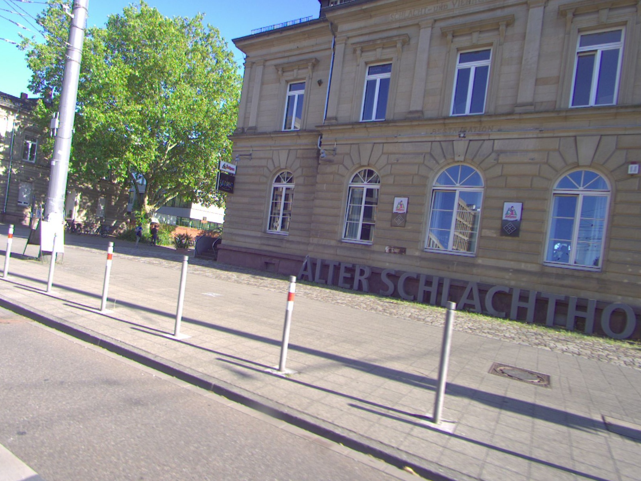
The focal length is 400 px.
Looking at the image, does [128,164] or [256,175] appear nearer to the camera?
[256,175]

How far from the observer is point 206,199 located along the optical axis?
147 ft

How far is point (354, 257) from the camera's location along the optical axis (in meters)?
14.6

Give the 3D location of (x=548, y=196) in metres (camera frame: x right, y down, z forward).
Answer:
(6.51, -1.20, 11.80)

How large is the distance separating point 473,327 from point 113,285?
860cm

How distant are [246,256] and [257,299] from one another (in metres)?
8.37

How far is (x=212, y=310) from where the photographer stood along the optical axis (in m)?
7.67

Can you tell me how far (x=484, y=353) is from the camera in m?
6.92

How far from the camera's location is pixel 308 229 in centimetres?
1627

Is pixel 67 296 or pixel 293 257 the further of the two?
pixel 293 257

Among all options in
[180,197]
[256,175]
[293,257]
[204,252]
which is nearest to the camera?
[293,257]

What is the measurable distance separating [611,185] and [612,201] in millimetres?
512

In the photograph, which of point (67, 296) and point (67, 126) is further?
point (67, 126)

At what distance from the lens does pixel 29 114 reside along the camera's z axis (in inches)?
1333

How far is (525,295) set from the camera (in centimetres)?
1175

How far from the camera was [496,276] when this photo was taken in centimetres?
1228

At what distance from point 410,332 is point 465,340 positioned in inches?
40.8

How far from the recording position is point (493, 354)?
22.9 ft

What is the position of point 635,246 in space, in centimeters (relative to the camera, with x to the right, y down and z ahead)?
(812, 17, 1071)

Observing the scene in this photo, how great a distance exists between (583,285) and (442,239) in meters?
4.01

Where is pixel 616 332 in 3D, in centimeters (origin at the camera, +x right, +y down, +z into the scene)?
(765, 231, 1068)

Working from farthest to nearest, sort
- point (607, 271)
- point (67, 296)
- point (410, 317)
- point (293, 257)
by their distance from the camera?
point (293, 257), point (607, 271), point (410, 317), point (67, 296)

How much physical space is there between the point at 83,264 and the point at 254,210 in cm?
760
